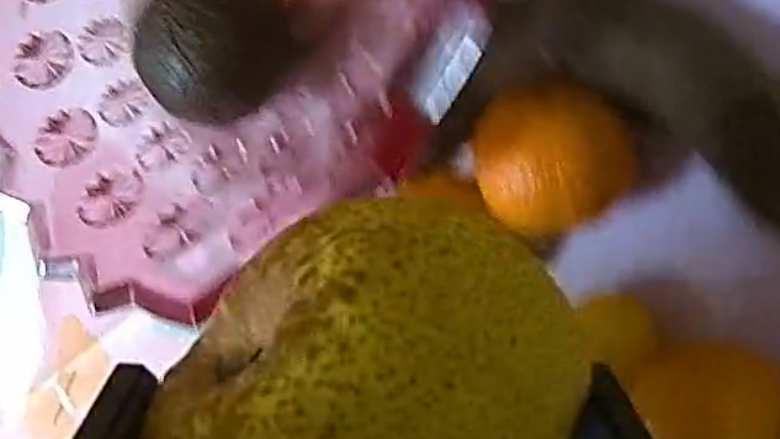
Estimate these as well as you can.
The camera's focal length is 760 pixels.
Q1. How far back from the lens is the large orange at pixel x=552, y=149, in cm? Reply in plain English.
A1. About 18.4cm from the camera.

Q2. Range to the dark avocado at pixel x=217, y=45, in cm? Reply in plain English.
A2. Somewhere near 24.6cm.

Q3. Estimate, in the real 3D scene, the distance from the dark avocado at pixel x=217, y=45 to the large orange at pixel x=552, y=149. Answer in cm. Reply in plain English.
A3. About 12.0cm.

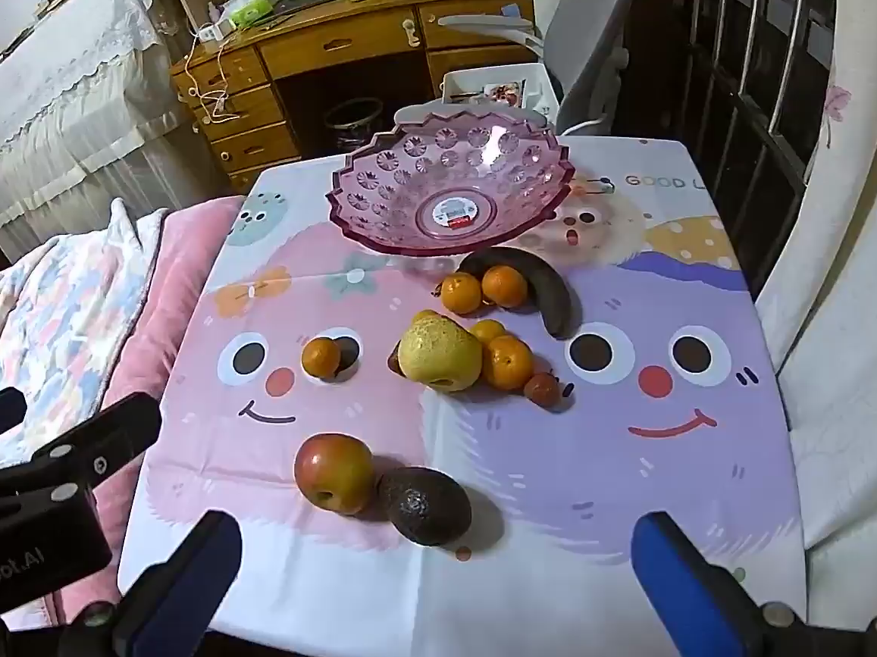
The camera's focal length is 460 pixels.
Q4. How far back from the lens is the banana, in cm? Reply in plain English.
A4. About 42.9cm from the camera.

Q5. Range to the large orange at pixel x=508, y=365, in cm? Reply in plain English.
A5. Somewhere near 38.8cm.

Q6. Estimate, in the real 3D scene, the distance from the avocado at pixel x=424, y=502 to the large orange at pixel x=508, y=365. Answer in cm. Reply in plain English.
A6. About 13.5cm.

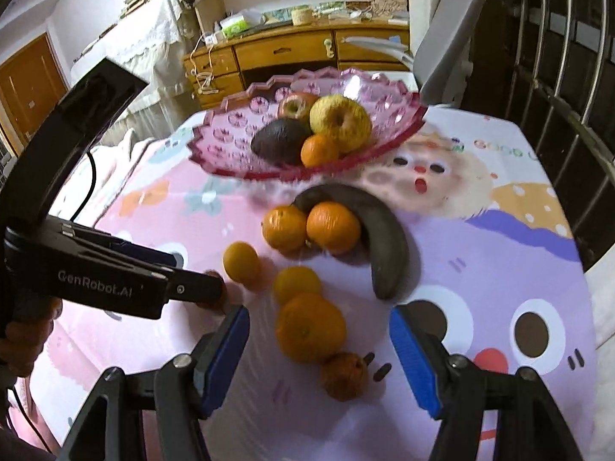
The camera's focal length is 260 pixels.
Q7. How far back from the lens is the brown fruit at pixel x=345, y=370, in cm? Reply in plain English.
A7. About 14.2cm from the camera.

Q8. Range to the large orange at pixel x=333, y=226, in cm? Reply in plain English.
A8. Somewhere near 19.7cm.

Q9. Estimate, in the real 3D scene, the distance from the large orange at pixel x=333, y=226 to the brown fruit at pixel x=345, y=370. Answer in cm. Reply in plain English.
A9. About 10.4cm.

